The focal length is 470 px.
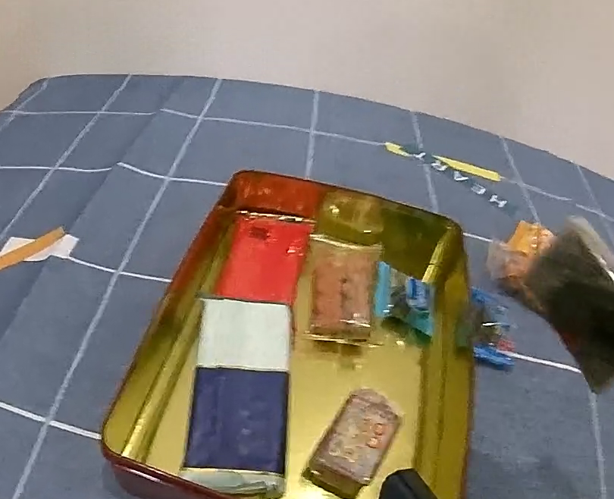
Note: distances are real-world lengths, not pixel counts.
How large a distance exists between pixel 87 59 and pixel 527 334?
0.63 meters

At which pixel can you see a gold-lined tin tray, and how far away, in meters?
(449,399), 0.271 meters

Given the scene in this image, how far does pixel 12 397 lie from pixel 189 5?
50.2 centimetres

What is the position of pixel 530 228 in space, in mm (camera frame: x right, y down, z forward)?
(217, -29, 414)

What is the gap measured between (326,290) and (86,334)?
16.3 cm

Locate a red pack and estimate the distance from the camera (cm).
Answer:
(258, 262), 32.6 cm

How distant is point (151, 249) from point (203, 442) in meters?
0.17

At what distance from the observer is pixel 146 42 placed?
56.3 cm

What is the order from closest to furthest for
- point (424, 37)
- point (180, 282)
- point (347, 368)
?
point (180, 282)
point (347, 368)
point (424, 37)

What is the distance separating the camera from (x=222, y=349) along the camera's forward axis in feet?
0.85

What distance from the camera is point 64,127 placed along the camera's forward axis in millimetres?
477

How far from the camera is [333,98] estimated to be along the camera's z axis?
22.94 inches

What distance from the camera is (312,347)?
299 mm

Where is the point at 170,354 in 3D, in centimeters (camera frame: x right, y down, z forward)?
(-8.3, 6.4, 27.1)

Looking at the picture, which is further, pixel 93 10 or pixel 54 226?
pixel 93 10

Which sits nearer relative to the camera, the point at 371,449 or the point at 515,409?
the point at 371,449

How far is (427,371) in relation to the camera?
0.30 meters

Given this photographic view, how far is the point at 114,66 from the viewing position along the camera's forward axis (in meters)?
0.58

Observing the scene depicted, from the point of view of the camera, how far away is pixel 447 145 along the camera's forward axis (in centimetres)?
54.0
